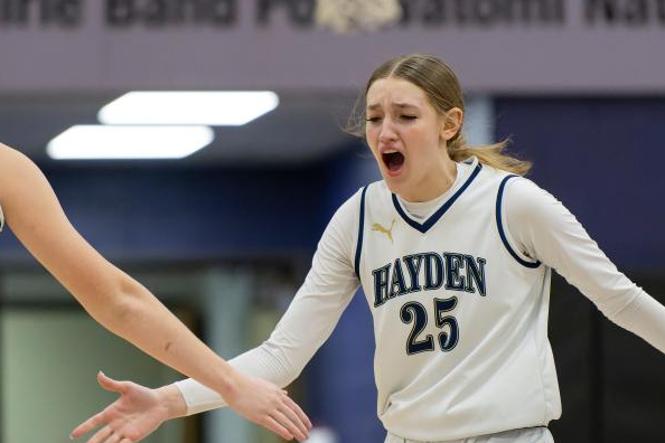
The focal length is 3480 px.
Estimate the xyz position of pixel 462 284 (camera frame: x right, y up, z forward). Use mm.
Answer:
(344, -167, 9182)

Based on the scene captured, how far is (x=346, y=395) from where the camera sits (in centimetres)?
2468

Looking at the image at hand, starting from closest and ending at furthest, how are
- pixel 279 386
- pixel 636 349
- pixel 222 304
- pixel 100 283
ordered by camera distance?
pixel 100 283, pixel 279 386, pixel 636 349, pixel 222 304

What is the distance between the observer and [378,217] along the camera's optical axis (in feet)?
31.7

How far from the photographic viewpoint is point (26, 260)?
76.5ft

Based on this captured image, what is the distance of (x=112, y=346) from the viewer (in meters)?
28.9

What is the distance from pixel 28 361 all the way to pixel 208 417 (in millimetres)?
3489

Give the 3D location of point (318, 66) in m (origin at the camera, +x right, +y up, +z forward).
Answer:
(-0.09, 0.94, 21.14)

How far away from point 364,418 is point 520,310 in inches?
549

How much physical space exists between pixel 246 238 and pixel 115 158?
5.60 feet

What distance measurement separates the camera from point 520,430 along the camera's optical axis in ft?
29.9

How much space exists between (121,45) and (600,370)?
3471mm

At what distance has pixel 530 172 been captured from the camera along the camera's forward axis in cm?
2186

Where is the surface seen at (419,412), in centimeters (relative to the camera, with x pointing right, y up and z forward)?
(23, -50, 916)

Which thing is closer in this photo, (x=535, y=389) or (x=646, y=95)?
(x=535, y=389)

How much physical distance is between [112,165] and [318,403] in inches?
96.4

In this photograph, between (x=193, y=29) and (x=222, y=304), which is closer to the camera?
(x=193, y=29)

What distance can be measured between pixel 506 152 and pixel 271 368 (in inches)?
443

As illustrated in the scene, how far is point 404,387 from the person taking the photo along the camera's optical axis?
9319 mm

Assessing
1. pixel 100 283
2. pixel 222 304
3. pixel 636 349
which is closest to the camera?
pixel 100 283

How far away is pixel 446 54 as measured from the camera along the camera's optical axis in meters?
21.3

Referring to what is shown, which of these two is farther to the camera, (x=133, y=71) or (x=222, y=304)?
(x=222, y=304)

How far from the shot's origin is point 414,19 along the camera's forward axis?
69.6 feet
